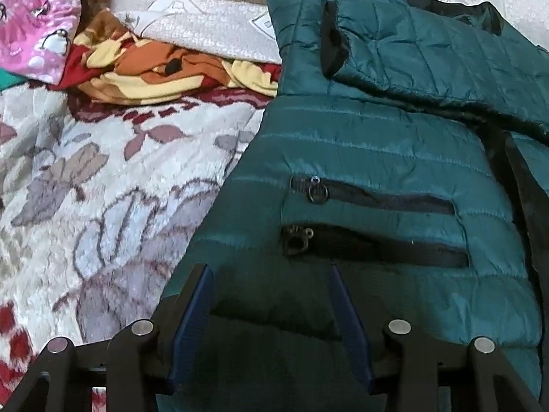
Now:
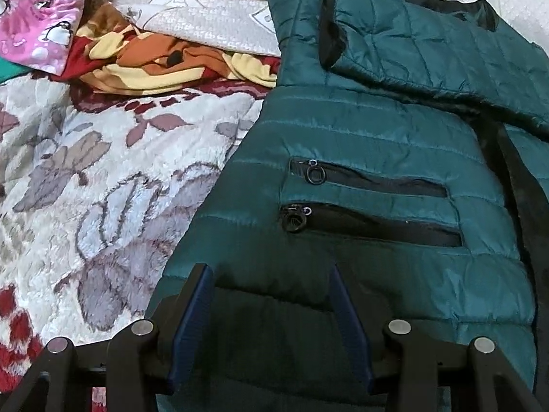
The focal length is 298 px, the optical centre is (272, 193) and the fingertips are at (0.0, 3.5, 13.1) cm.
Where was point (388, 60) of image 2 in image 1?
[392, 67]
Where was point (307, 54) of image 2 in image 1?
[309, 62]
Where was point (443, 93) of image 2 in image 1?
[449, 101]
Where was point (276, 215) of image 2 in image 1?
[277, 238]
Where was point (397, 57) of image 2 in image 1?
[402, 65]
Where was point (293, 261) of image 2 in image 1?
[294, 286]
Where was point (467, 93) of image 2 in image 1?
[474, 101]
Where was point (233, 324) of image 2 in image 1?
[234, 349]
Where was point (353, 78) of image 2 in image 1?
[356, 86]
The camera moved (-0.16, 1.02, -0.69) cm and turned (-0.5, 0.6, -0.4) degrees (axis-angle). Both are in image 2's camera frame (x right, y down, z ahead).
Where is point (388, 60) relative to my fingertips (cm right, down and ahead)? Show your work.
In image 1: (392, 67)
Lens distortion: too large to triangulate
Estimated depth ≈ 26.1 cm
Right of the camera ≈ 11.6 cm
Down from the camera ≈ -13.4 cm
Offset = (right, down, depth) − fingertips = (11.6, -13.4, 26.1) − (0.0, 3.5, 13.1) = (11.6, -16.9, 13.0) cm
If I closed now, would that point be between the fingertips? no
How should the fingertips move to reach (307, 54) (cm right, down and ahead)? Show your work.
In image 1: (309, 62)
Lens distortion: too large to triangulate
Estimated depth ≈ 29.2 cm
Right of the camera ≈ 3.8 cm
Down from the camera ≈ -14.9 cm
Offset = (right, down, depth) − fingertips = (3.8, -14.9, 29.2) − (0.0, 3.5, 13.1) = (3.8, -18.4, 16.1) cm
If I closed now, would that point be between the fingertips? no
